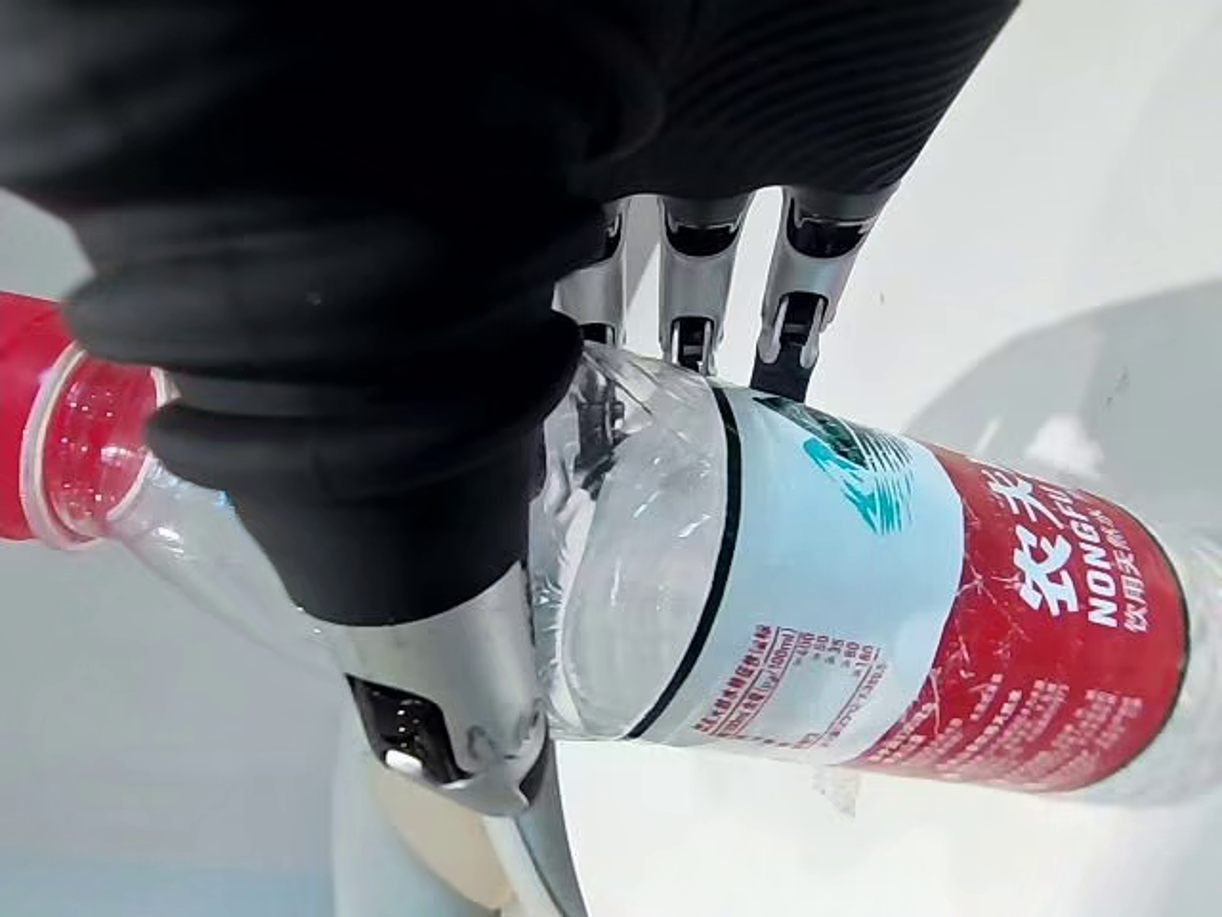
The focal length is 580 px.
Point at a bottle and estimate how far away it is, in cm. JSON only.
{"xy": [774, 577], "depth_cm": 8.4}
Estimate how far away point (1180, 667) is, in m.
0.109
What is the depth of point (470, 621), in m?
0.067
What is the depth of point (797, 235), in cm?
11.6
